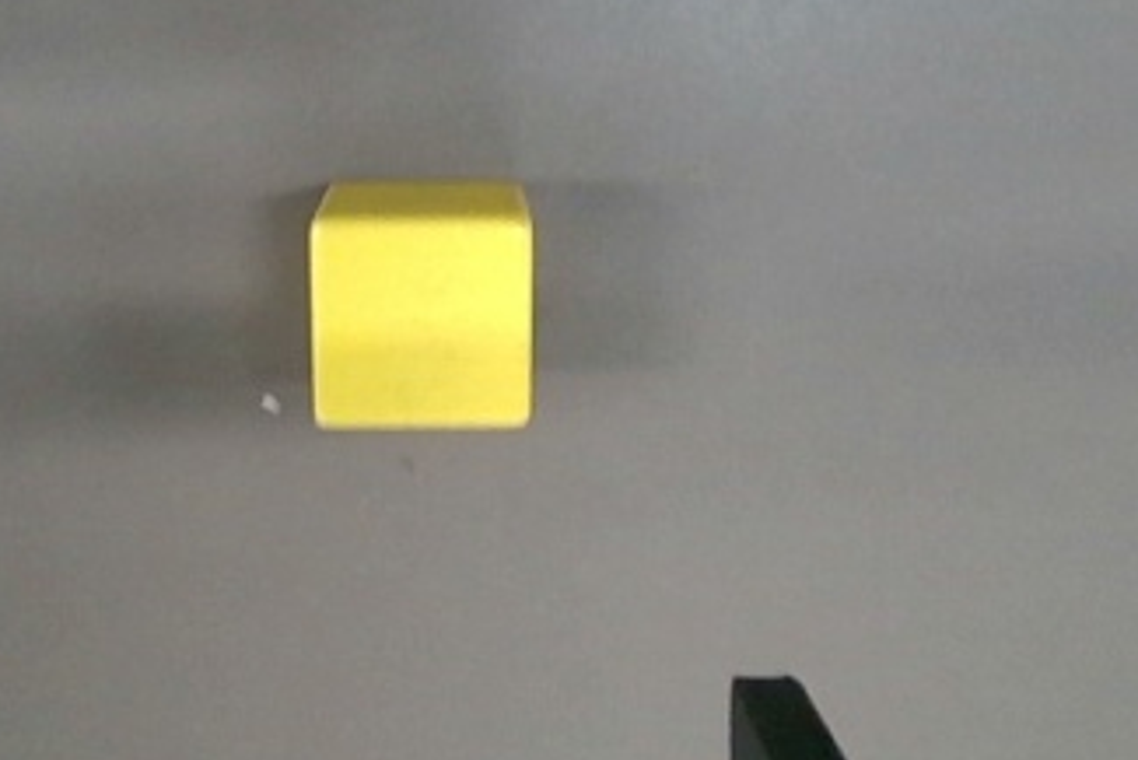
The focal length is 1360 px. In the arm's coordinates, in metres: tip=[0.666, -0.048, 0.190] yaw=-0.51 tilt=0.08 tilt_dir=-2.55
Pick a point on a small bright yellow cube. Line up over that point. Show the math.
Small bright yellow cube: pixel (425, 267)
Going straight down, the gripper lands at: (390, 358)
Offset right in the picture ~ 0.008 m
Offset up in the picture ~ 0.021 m
Picture right, in the arm's axes = (cos(yaw), sin(yaw)) = (cos(-0.51), sin(-0.51)) = (0.873, -0.488)
Picture up, in the arm's axes = (-sin(yaw), cos(yaw)) = (0.488, 0.873)
Move = offset right * picture right + offset up * picture up = 0.008 * (0.873, -0.488) + 0.021 * (0.488, 0.873) = (0.017, 0.014) m
New position = tip + move = (0.666, -0.048) + (0.017, 0.014) = (0.683, -0.034) m
Length of the move = sqrt(0.017**2 + 0.014**2) = 0.022 m
Lined up before the move (within 0.02 m)? 0.022 >= 0.02, so no
